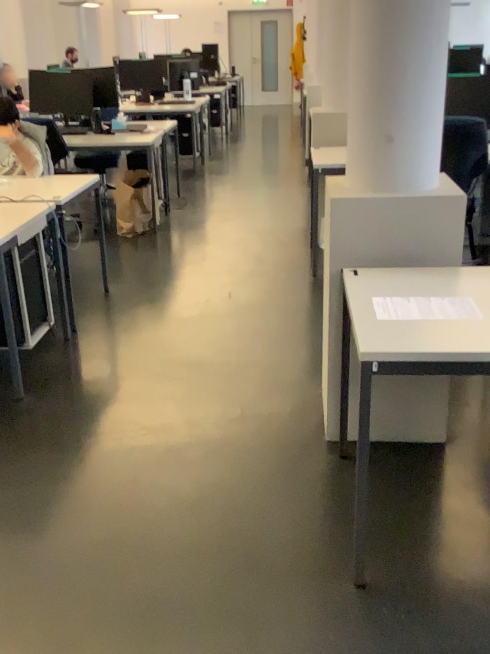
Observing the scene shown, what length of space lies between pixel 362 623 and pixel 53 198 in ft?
9.66

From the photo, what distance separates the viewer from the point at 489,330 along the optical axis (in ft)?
7.19

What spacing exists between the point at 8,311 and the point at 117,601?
180 cm

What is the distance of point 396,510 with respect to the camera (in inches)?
105

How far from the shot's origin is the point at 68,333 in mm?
4222

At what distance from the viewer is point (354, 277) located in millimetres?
2662

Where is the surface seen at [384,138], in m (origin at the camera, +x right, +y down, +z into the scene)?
(0.49, -0.67, 2.84)

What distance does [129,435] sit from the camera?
323 centimetres

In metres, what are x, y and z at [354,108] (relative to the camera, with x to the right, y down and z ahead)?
(0.39, -0.77, 2.83)

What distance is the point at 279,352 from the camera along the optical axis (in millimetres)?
4062

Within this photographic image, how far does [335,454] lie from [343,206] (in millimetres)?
913

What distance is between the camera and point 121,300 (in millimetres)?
4990

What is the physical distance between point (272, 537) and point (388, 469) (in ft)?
1.99

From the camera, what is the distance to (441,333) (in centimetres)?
216

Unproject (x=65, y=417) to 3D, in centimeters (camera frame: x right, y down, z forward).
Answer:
(-78, 39, 341)

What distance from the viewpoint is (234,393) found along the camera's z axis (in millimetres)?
3602
